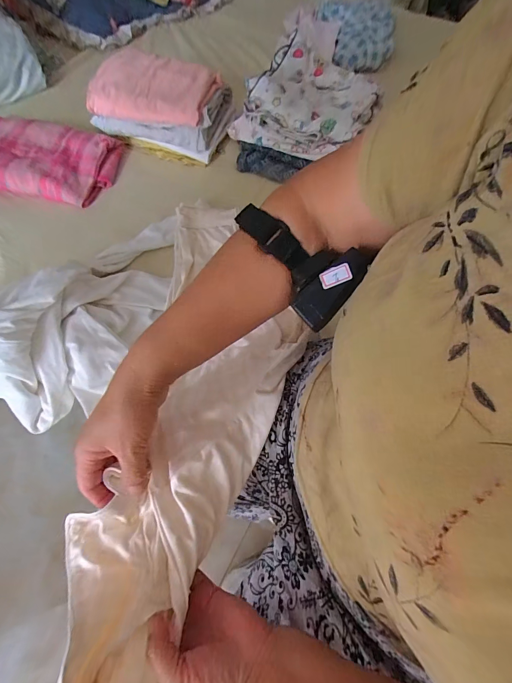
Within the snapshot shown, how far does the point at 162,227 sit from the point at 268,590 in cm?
62.4

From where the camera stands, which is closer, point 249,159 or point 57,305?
point 57,305

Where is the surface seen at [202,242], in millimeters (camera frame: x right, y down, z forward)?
(-103, -189, 625)

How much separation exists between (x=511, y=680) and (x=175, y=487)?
263mm

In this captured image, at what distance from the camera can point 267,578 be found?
1.356 ft

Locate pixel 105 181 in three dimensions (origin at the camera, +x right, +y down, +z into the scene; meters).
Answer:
(-0.338, -0.360, 0.734)

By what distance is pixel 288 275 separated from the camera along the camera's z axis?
0.912ft

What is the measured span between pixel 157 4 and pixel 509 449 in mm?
1734

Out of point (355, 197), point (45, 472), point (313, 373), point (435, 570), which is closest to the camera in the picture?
point (435, 570)

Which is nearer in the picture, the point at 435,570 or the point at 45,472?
the point at 435,570

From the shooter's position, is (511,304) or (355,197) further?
(355,197)

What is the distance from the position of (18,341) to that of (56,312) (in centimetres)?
6.6

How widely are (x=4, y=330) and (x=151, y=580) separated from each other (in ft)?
1.239

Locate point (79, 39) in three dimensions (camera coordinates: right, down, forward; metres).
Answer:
(-0.559, -0.956, 1.032)

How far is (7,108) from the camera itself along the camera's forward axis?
2.735 ft

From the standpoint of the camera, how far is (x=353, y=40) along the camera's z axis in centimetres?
107.9

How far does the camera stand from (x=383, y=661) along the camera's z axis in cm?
28.8

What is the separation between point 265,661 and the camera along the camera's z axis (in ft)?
0.790

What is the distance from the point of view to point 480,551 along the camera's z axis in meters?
0.129

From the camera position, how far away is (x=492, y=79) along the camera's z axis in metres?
0.147

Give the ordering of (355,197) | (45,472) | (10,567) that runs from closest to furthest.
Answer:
(355,197), (10,567), (45,472)

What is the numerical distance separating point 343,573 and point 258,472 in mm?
136

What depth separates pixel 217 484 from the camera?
33.3 cm
